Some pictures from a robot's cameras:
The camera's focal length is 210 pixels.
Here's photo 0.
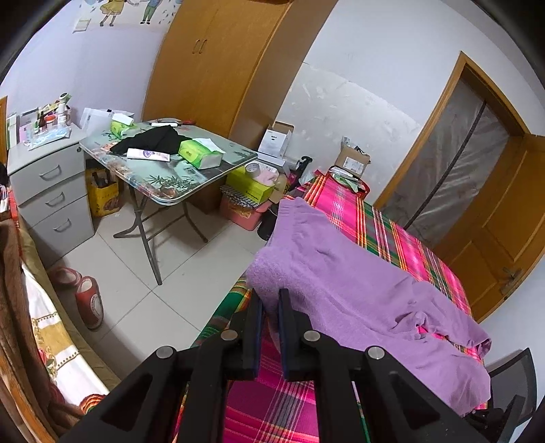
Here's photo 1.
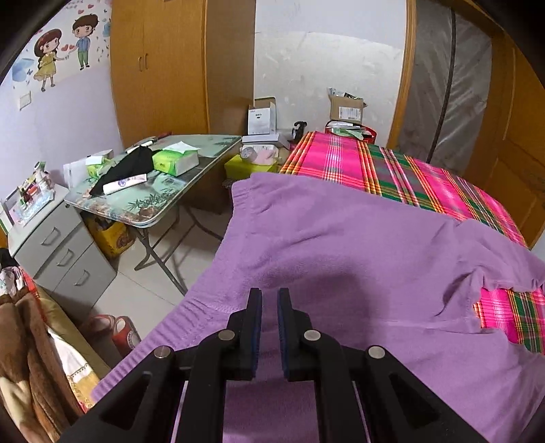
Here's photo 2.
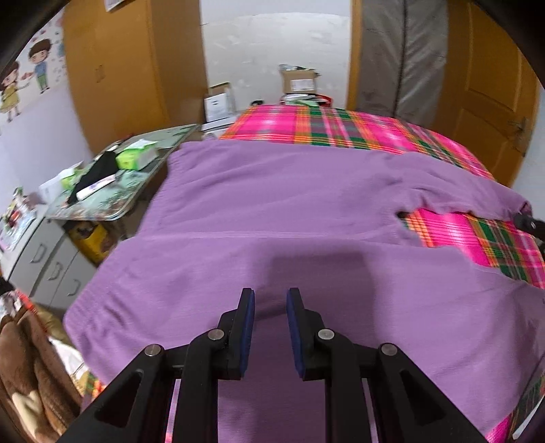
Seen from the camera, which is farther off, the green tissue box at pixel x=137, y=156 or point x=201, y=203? The green tissue box at pixel x=137, y=156.
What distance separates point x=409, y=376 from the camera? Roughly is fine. 5 centimeters.
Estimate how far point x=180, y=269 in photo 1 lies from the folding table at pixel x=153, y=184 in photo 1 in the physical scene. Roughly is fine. 59 centimeters.
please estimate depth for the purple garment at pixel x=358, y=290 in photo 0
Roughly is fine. 28 centimeters.
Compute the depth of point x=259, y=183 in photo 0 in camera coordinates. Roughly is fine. 124 centimeters.
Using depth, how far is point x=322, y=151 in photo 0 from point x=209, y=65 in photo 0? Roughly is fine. 96 centimeters.
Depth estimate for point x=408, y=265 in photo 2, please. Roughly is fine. 15 centimeters.
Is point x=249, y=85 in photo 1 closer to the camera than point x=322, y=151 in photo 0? Yep.
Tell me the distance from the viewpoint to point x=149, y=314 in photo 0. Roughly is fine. 76 centimeters.
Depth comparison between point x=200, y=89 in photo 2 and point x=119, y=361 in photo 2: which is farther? Point x=200, y=89 in photo 2.
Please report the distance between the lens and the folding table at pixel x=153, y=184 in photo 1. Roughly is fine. 54 centimeters.
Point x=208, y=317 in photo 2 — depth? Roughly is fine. 14 centimeters.
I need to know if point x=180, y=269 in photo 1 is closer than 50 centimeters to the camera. Nope.
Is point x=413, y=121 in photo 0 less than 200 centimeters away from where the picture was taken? Yep.
